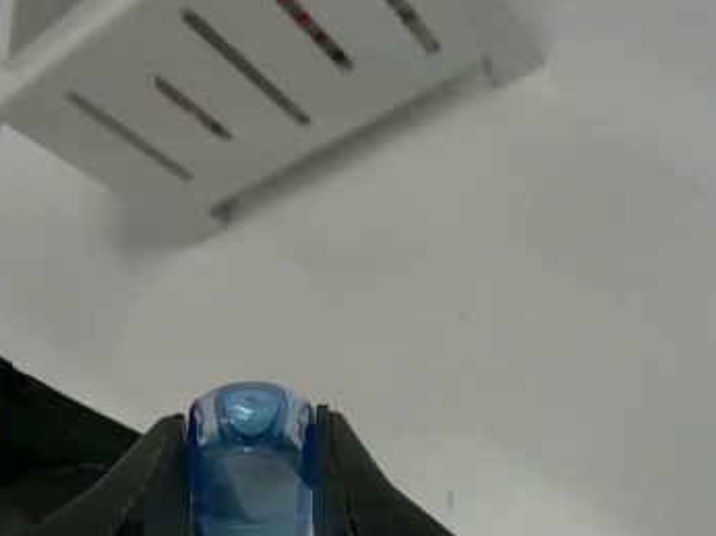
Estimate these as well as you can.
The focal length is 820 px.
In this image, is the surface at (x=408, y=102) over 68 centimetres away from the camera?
No.

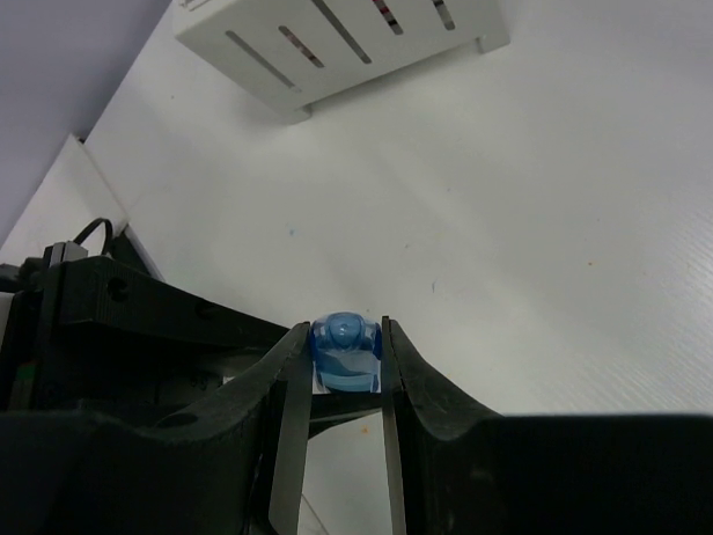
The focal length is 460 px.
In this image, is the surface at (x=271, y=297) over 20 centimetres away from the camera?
Yes.

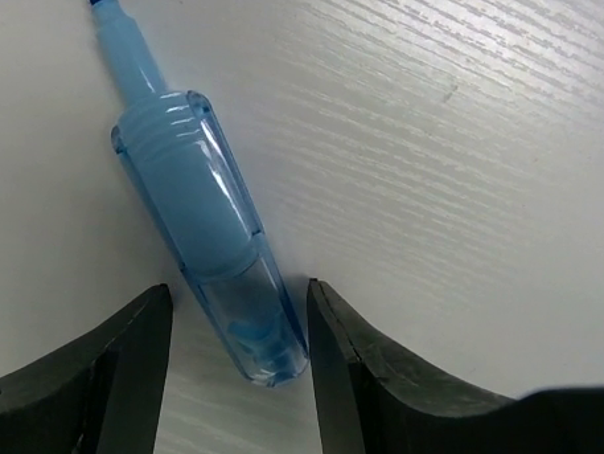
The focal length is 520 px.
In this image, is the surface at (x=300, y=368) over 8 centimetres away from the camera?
Yes.

